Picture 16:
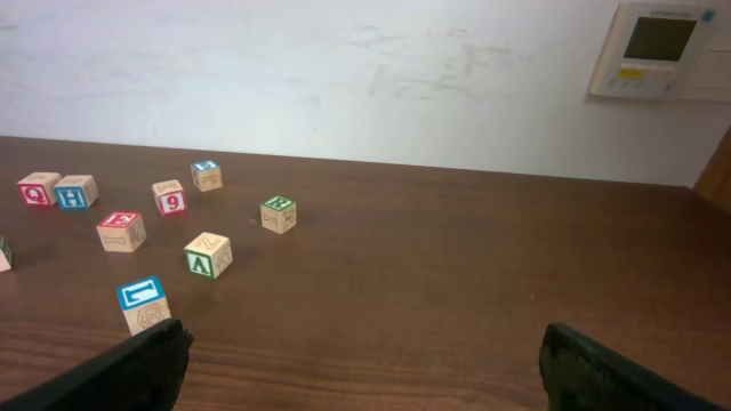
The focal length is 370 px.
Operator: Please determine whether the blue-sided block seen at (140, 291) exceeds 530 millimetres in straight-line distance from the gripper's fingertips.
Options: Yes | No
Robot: No
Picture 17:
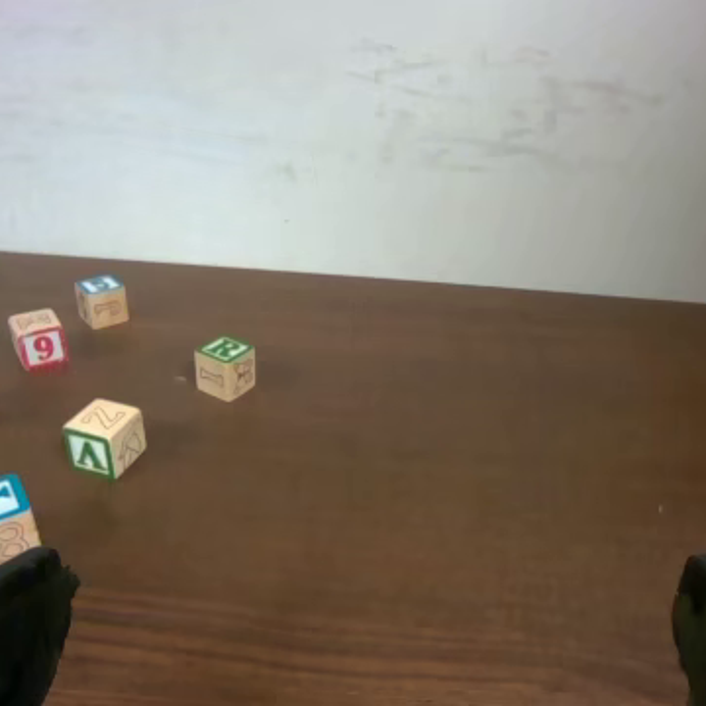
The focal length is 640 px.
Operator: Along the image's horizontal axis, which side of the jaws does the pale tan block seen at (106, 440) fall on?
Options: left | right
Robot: left
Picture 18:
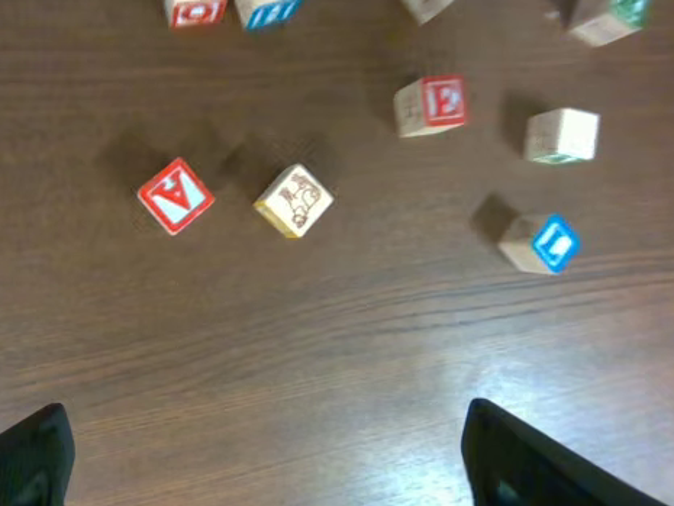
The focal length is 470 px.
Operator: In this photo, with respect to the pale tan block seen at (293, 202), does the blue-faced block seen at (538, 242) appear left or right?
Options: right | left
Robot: right
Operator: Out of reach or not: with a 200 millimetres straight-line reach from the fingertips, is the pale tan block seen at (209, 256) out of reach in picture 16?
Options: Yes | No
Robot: Yes
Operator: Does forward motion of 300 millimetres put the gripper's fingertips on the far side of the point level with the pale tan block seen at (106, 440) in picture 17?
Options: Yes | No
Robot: Yes
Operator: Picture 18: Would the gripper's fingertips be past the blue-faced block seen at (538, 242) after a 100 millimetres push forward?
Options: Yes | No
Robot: No
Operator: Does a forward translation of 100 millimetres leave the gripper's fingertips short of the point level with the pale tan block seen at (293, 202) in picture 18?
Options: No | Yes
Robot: Yes
